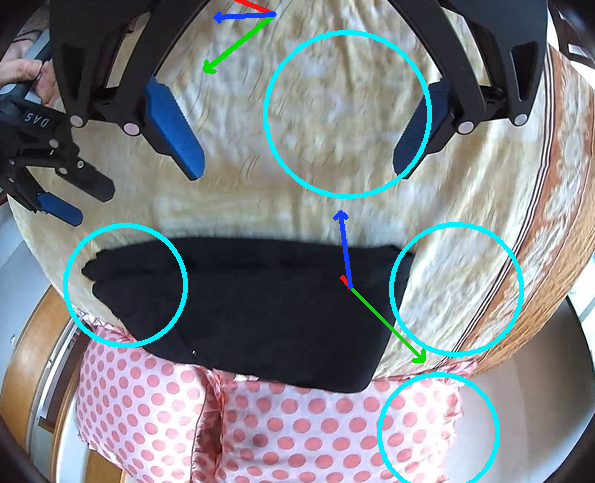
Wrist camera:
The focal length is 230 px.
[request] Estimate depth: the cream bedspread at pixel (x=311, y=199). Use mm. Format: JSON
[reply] {"answer_mm": 147}
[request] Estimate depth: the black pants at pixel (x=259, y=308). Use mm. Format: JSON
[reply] {"answer_mm": 190}
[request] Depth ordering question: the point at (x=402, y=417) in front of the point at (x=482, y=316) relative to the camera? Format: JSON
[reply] {"answer": false}
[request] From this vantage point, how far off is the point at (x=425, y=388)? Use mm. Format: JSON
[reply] {"answer_mm": 296}
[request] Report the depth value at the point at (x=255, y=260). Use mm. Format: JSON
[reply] {"answer_mm": 163}
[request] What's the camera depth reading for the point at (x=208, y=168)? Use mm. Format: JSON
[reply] {"answer_mm": 140}
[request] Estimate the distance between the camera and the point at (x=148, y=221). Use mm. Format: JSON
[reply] {"answer_mm": 175}
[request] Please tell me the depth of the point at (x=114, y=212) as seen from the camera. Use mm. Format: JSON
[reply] {"answer_mm": 174}
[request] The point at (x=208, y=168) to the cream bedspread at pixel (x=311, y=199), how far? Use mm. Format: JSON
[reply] {"answer_mm": 72}
